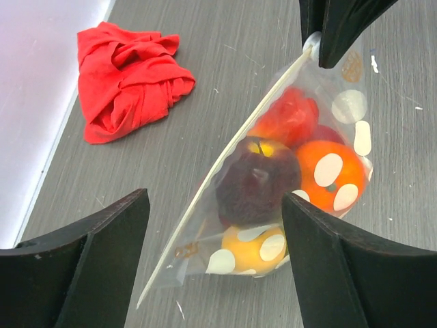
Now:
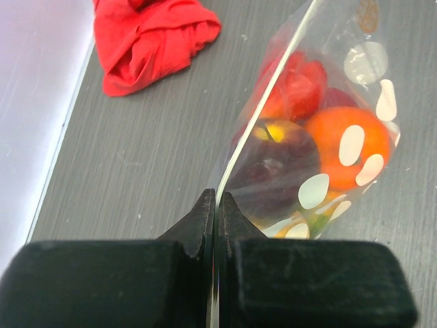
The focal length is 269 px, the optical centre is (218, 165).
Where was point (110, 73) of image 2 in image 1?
[92, 123]
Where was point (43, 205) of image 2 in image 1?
hidden
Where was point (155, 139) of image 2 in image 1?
[134, 184]
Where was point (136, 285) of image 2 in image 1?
on the gripper
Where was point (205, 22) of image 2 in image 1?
[181, 78]
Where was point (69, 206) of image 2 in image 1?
hidden
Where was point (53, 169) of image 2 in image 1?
[29, 216]
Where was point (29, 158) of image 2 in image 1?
[4, 206]
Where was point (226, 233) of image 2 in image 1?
on the gripper
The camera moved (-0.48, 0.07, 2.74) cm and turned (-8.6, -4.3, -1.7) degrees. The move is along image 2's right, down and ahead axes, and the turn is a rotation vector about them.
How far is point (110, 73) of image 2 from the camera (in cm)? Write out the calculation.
Match in image 1: (92, 123)
Lens distortion: small
Without the rotation = (92, 123) rotated by (8.6, 4.3, 1.7) degrees = (114, 79)
Disparity in y = 79 - 73 = 6 px, too small to triangulate
Depth by eye ≈ 43.5 cm
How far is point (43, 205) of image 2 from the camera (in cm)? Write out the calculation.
Match in image 1: hidden, so can't triangulate
Depth by eye ≈ 47.9 cm
